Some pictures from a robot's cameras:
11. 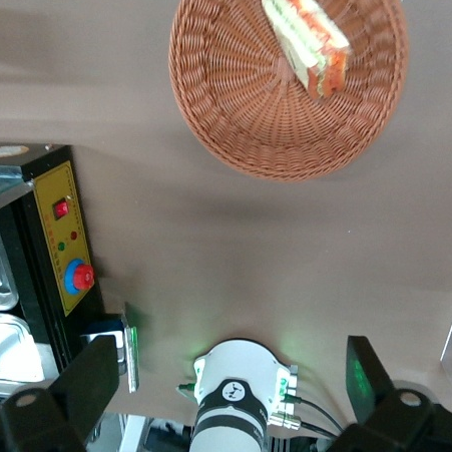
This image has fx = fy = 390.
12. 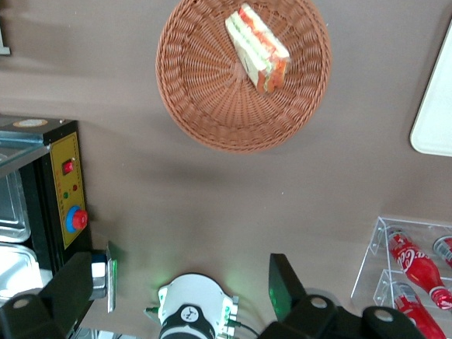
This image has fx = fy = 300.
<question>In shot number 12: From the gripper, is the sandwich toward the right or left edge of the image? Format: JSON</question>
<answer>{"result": "right"}</answer>
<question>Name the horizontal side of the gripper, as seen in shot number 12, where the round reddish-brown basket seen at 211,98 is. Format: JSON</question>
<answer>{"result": "right"}</answer>
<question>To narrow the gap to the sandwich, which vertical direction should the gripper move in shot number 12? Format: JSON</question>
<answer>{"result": "up"}</answer>
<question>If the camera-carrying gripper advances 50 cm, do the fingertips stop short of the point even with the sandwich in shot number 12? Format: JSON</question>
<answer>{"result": false}</answer>
